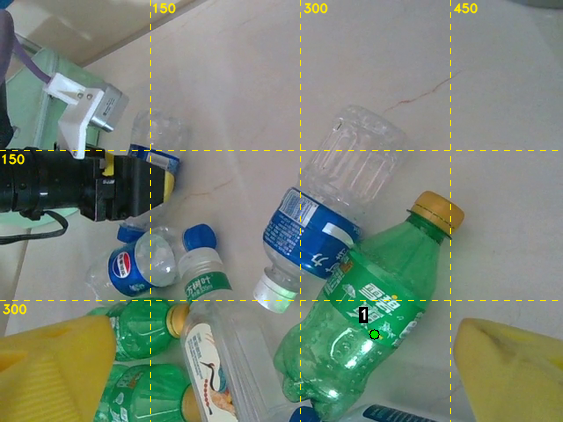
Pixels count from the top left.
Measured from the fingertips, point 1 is 13 cm away.
